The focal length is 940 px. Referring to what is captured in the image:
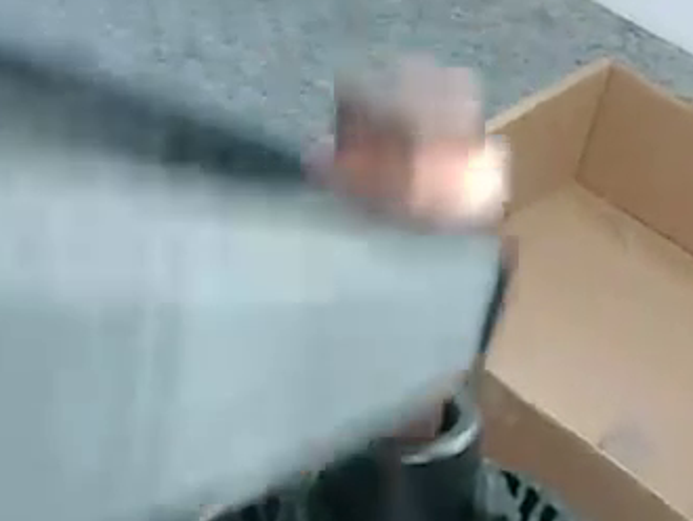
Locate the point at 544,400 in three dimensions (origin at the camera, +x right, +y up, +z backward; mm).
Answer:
(58, -41, -270)

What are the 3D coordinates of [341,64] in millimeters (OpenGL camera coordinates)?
(-2, 81, -398)

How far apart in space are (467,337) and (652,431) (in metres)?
0.199

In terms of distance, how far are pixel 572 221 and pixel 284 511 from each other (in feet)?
0.816

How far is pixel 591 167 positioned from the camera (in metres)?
0.347

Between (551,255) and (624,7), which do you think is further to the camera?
(624,7)

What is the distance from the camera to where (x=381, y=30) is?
16.79 inches

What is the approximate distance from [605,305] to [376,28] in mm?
183

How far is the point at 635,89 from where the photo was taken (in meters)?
0.322

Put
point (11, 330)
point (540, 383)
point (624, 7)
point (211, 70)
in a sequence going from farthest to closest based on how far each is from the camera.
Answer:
point (624, 7)
point (211, 70)
point (540, 383)
point (11, 330)

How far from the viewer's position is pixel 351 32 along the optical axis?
420mm

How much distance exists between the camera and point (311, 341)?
0.076 metres

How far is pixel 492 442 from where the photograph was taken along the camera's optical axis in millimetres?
216

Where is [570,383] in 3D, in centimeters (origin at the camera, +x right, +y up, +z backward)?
(6.7, -3.7, -27.7)

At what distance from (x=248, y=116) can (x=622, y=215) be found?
0.143m

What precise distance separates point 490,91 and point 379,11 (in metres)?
0.071

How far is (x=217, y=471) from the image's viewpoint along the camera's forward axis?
0.234ft

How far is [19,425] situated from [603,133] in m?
0.303

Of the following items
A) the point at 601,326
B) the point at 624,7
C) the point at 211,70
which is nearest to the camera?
the point at 601,326

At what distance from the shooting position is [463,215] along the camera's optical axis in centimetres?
8.7

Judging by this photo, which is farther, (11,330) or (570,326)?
(570,326)

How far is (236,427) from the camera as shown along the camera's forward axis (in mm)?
72

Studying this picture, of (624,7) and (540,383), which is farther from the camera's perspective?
(624,7)
